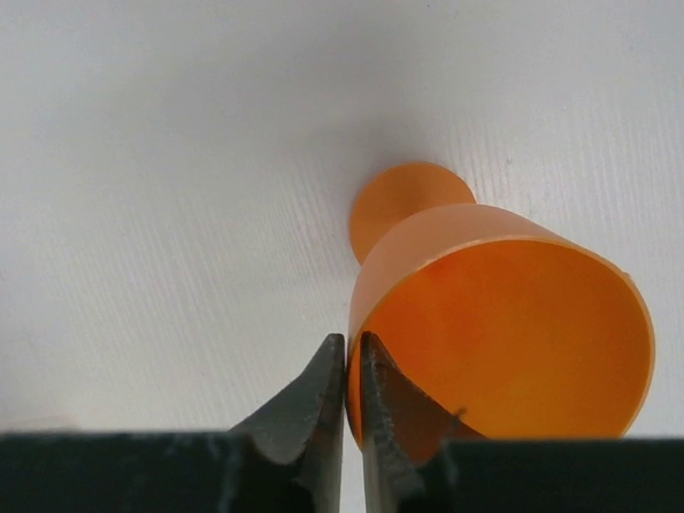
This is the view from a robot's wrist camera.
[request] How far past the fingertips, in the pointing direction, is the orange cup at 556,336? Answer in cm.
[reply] About 0.9cm.
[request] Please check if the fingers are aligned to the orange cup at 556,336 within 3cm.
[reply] No.
